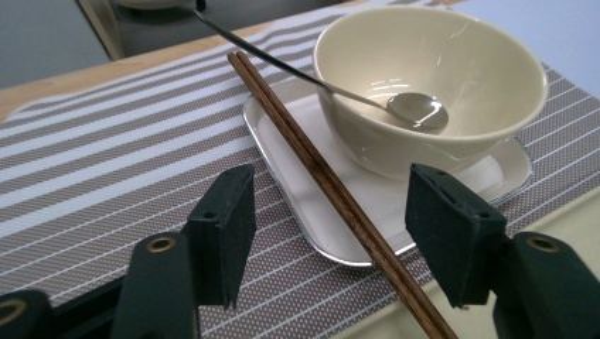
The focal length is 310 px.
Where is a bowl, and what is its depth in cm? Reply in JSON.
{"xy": [392, 50], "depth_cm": 20.7}
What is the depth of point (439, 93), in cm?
21.6
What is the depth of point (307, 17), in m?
0.33
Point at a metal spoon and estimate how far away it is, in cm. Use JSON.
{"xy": [413, 108], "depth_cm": 20.9}
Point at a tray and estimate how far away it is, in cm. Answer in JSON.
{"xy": [498, 174], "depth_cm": 19.5}
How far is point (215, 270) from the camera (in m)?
0.07
